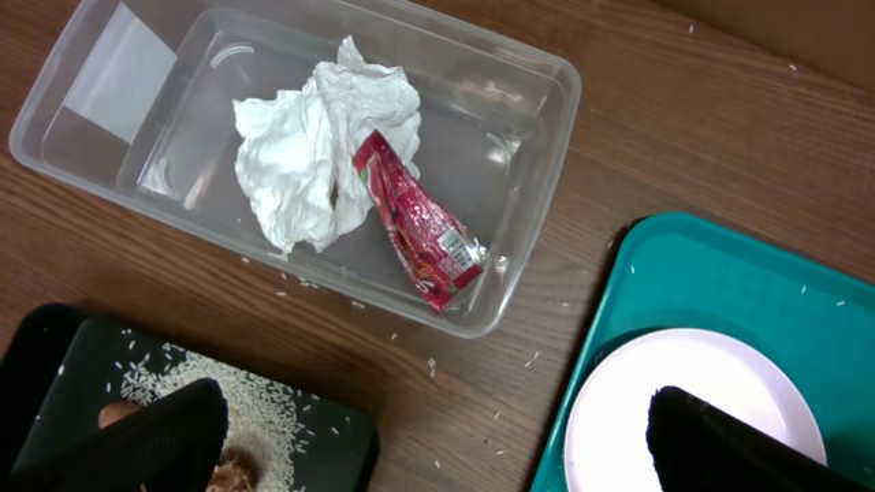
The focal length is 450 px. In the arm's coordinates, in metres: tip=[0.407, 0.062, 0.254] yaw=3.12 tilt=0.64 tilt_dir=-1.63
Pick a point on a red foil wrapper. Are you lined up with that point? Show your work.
Red foil wrapper: at (442, 254)
Spot straight below the gripper: (428, 351)
Error right in the picture ≈ 0.009 m
Error up in the picture ≈ 0.074 m
Picture right, in the arm's axes = (cos(yaw), sin(yaw)) = (cos(3.12), sin(3.12)) = (-1.000, 0.022)
Picture up, in the arm's axes = (-sin(yaw), cos(yaw)) = (-0.022, -1.000)
Move = error right × picture right + error up × picture up = 0.009 × (-1.000, 0.022) + 0.074 × (-0.022, -1.000) = (-0.011, -0.074) m
New position = tip + move = (0.407, 0.062) + (-0.011, -0.074) = (0.396, -0.012) m
Length of the move = √((-0.011)² + (-0.074)²) = 0.075 m
Lined up (within 0.02 m)? 0.075 ≥ 0.02, so no
